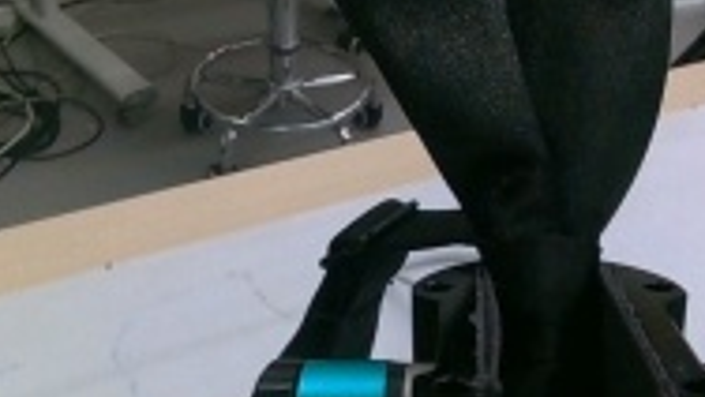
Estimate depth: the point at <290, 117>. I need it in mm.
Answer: About 1597mm from the camera.
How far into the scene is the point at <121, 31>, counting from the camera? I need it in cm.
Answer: About 194.1cm from the camera.
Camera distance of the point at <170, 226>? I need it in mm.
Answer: That's 470mm.
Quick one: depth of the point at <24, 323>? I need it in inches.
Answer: Roughly 15.2in.
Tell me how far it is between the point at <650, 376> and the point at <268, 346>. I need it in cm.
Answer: Roughly 31.3cm in a straight line.
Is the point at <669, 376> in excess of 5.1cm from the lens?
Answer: Yes.
